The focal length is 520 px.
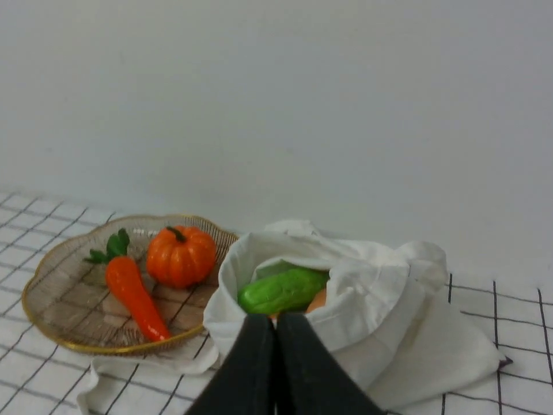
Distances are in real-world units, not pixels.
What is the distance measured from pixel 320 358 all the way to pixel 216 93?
57.2 centimetres

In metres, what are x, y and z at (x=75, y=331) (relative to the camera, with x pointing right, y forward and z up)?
(-0.220, 0.563, -0.135)

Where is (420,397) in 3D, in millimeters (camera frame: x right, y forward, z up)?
(130, 478, -173)

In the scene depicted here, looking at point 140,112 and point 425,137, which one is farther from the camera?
point 140,112

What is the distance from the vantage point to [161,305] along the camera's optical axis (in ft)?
1.970

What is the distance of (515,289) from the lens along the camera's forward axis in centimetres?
61.4

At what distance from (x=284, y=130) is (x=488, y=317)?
31.1cm

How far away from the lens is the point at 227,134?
2.161 ft

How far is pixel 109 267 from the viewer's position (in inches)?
23.72

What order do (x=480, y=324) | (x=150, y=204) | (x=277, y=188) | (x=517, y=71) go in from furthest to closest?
(x=150, y=204), (x=277, y=188), (x=480, y=324), (x=517, y=71)

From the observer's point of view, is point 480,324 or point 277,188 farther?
point 277,188

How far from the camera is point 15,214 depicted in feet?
2.631

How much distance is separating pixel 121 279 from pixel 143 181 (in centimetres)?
19.5

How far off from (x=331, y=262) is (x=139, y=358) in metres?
0.214

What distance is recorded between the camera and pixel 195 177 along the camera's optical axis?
709 millimetres

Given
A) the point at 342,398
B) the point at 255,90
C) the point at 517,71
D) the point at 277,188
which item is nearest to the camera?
the point at 342,398

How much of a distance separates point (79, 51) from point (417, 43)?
417 mm

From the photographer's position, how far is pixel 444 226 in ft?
2.050

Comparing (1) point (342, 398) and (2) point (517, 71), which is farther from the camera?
(2) point (517, 71)

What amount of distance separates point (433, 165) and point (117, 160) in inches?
16.81

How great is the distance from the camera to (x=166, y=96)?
2.167 ft

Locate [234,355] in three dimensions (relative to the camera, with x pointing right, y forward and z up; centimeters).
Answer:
(-0.8, 9.4, -2.7)

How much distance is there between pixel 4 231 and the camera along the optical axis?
75.8 cm
